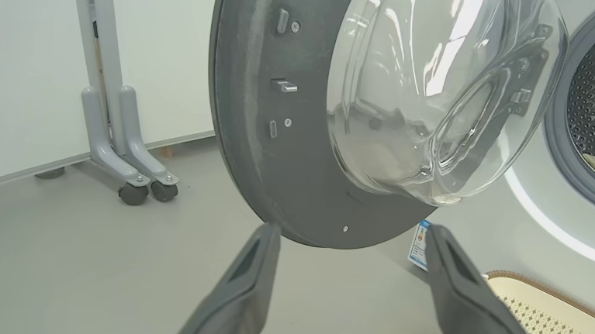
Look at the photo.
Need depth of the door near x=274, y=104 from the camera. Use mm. 296 mm
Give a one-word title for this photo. Laundry
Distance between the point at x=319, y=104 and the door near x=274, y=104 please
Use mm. 43 mm
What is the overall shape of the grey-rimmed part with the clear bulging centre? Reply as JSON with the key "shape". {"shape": "round"}
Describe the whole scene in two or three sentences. An open washing machine door with a grey rim and a clear bulging window hangs above a plain grey floor, with part of the machine's drum visible at the right. White panels with grey legs on black casters stand at the left, and a cream-coloured perforated basket sits at the lower right. Two dark gripper fingers reach in from the bottom of the view.
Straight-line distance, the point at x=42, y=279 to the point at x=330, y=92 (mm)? 684 mm
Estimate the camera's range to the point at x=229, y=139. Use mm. 306 mm
